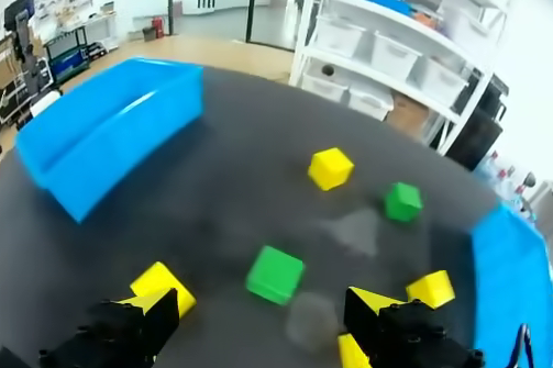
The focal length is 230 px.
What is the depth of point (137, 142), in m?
0.216
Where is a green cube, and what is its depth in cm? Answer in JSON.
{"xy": [276, 272], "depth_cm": 15.4}
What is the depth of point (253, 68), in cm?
208.5
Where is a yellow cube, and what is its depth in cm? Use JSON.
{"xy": [330, 168], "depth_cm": 22.2}
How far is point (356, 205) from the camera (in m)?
0.235
